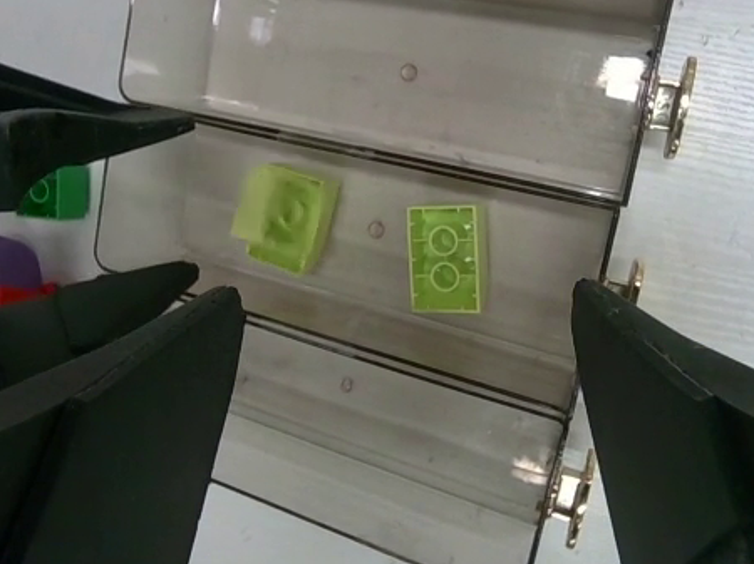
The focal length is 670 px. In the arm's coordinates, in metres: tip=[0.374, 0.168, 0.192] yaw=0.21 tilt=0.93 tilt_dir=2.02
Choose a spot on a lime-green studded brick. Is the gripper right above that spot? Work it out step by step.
Lime-green studded brick: at (446, 236)
Where the gripper would land: (526, 258)
Gap right in the picture ≈ -0.031 m
Gap up in the picture ≈ 0.010 m
Picture right, in the arm's axes = (cos(yaw), sin(yaw)) = (cos(0.21), sin(0.21)) = (0.978, 0.208)
Picture up, in the arm's axes = (-sin(yaw), cos(yaw)) = (-0.208, 0.978)
Move = gap right · picture right + gap up · picture up = -0.031 · (0.978, 0.208) + 0.010 · (-0.208, 0.978) = (-0.032, 0.003) m
Target = tip + move = (0.374, 0.168) + (-0.032, 0.003) = (0.342, 0.171) m
Distance to move = √((-0.032)² + 0.003²) = 0.032 m
Lined up (within 0.02 m)? 0.032 ≥ 0.02, so no
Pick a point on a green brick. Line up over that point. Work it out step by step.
Green brick: at (59, 198)
Where the gripper would land: (526, 258)
Gap right in the picture ≈ -0.252 m
Gap up in the picture ≈ 0.031 m
Picture right, in the arm's axes = (cos(yaw), sin(yaw)) = (cos(0.21), sin(0.21)) = (0.978, 0.208)
Picture up, in the arm's axes = (-sin(yaw), cos(yaw)) = (-0.208, 0.978)
Move = gap right · picture right + gap up · picture up = -0.252 · (0.978, 0.208) + 0.031 · (-0.208, 0.978) = (-0.253, -0.022) m
Target = tip + move = (0.374, 0.168) + (-0.253, -0.022) = (0.121, 0.146) m
Distance to move = √((-0.253)² + (-0.022)²) = 0.254 m
Lined up before moving (within 0.02 m)? 0.254 ≥ 0.02, so no
